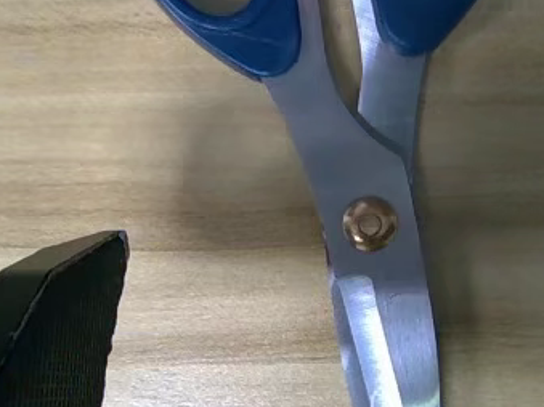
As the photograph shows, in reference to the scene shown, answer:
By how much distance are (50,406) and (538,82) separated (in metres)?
0.103

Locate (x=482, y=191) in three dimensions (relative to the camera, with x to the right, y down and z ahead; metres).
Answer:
(0.041, -0.002, 0.122)

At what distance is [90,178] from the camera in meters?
0.130

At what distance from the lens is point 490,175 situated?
4.81 inches

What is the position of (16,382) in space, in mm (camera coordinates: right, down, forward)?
(-26, 19, 66)

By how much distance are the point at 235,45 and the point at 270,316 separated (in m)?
0.054

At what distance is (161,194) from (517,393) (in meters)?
0.081

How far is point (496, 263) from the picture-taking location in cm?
12.2

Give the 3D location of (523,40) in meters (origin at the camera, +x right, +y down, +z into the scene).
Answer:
(0.049, -0.032, 0.122)

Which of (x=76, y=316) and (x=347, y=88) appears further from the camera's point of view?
(x=347, y=88)

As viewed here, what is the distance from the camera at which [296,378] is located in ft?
0.420

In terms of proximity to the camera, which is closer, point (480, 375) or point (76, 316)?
point (76, 316)

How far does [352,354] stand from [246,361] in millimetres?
22

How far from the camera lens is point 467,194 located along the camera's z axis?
0.401ft

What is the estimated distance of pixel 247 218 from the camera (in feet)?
0.418

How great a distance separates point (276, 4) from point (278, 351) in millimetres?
69

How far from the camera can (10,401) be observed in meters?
0.065

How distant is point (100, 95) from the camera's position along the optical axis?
5.09 inches

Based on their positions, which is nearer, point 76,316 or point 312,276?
point 76,316

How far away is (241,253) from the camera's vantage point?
12.8 centimetres

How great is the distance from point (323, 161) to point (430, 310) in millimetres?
35
